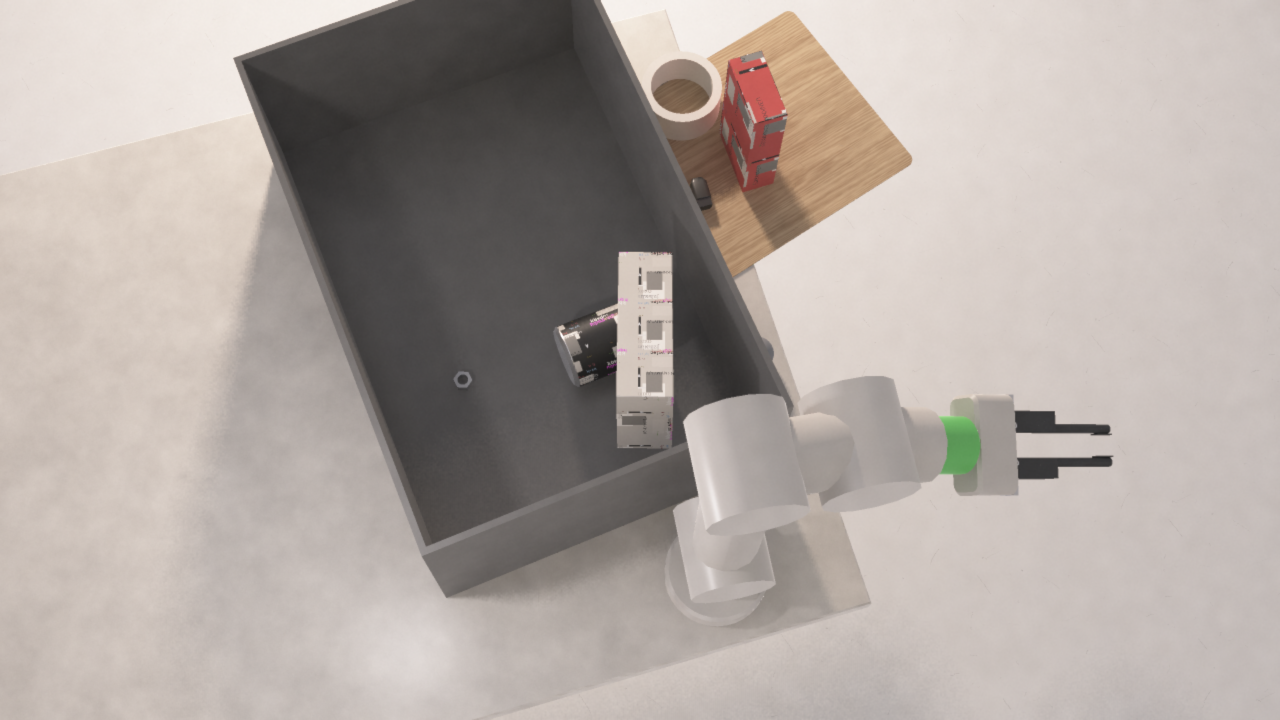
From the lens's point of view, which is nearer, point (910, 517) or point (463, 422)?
point (463, 422)

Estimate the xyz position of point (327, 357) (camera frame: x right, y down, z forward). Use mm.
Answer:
(-367, -3, 1776)

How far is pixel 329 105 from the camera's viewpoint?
1807 millimetres

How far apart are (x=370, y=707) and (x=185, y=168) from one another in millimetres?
700

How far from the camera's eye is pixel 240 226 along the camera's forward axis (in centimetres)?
183.1

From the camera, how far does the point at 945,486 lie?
7.885 ft

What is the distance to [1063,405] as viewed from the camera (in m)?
2.451

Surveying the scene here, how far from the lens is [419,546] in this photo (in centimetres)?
147.9

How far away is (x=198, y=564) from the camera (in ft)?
5.553

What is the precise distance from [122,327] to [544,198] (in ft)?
1.713

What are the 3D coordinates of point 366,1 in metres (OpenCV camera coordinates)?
(-0.486, -0.637, 2.689)

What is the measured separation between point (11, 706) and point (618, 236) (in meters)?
0.860

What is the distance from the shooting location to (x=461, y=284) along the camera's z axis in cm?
180.5

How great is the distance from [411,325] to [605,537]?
34.3cm

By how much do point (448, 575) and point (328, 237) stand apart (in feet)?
1.554

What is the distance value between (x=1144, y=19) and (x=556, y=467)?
1.563 m

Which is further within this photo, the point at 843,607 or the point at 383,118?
the point at 383,118

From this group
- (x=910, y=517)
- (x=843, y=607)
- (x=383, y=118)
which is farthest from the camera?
(x=910, y=517)

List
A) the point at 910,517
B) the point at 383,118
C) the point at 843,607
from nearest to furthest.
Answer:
the point at 843,607 → the point at 383,118 → the point at 910,517

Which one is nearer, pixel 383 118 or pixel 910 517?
pixel 383 118

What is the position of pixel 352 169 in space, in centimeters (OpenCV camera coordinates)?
(-35.2, -23.3, 185.5)

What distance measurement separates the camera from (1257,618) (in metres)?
2.339

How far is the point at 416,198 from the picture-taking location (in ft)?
6.045
